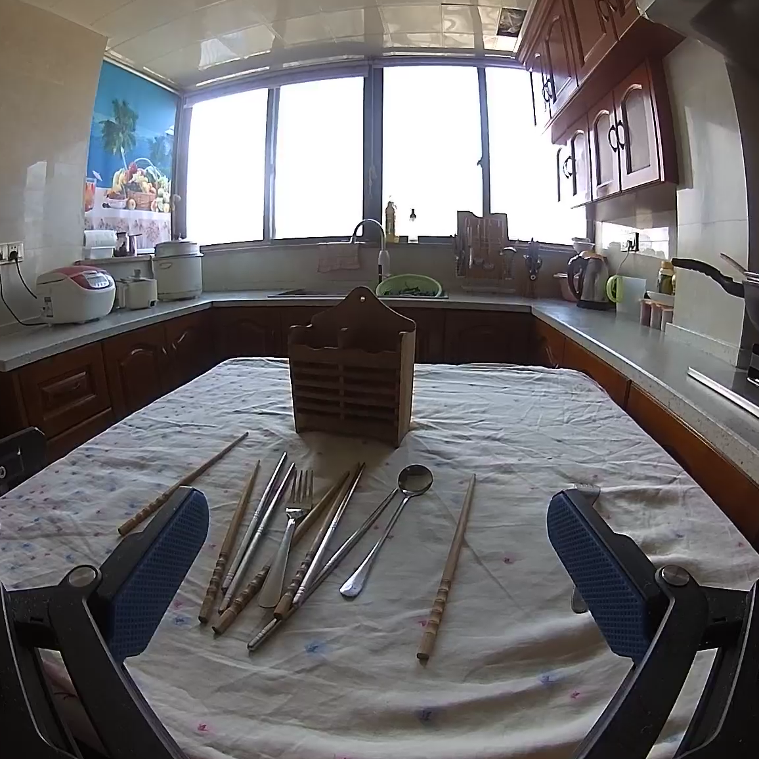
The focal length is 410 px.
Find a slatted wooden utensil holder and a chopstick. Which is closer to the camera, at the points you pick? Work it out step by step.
Slatted wooden utensil holder: at (352, 362), depth ≈ 47.8 cm
Chopstick: at (425, 652), depth ≈ 19.8 cm
Compare the depths: 19.8 < 47.8
Answer: chopstick
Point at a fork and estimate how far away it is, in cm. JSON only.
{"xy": [301, 498], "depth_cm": 37.6}
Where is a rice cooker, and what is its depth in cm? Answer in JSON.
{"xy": [176, 260], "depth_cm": 177.7}
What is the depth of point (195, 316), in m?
1.655
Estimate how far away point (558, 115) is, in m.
1.427
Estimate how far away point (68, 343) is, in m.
0.948
